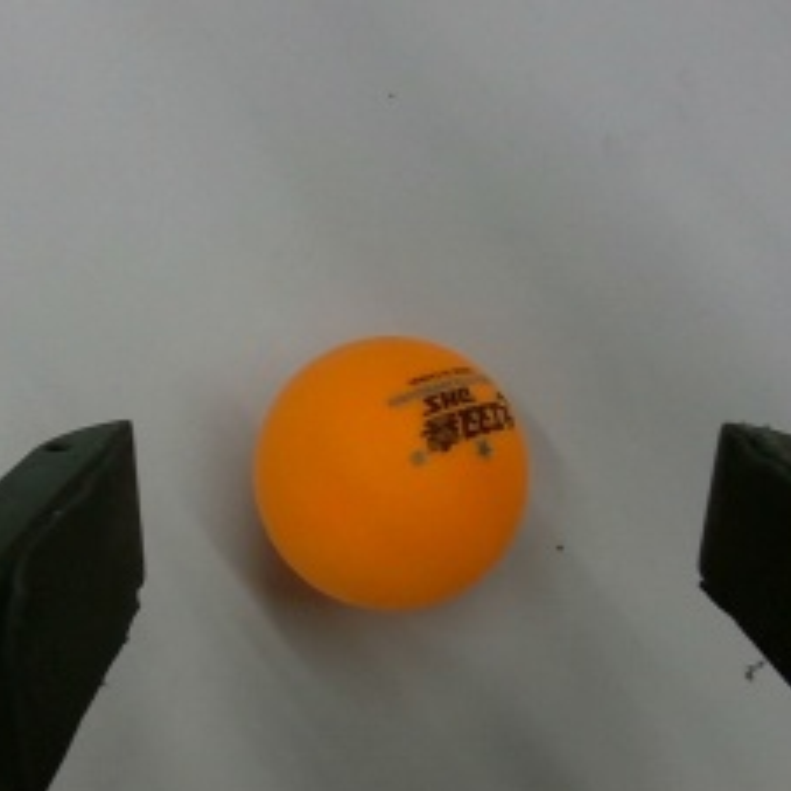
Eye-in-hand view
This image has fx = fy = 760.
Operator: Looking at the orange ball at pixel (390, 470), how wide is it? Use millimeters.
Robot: 37 millimeters.
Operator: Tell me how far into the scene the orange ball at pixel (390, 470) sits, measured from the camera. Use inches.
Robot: 3.7 inches.
